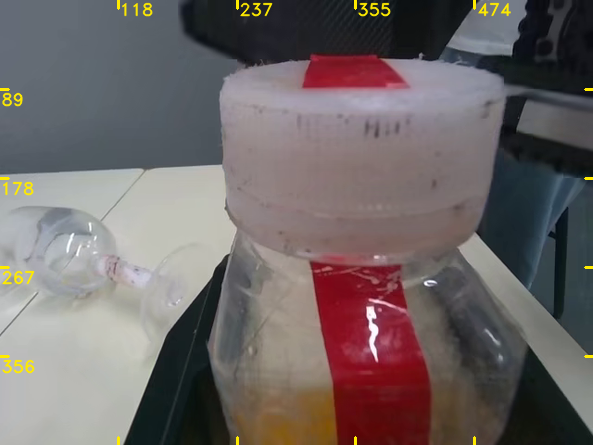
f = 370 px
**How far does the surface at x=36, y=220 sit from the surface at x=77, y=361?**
11.3cm.

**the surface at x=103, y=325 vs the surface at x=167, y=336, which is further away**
The surface at x=103, y=325.

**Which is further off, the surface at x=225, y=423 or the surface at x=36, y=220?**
The surface at x=36, y=220.

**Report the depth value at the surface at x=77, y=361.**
23.9cm.

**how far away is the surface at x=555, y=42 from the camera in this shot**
9.3cm.

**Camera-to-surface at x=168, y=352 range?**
6.5cm.

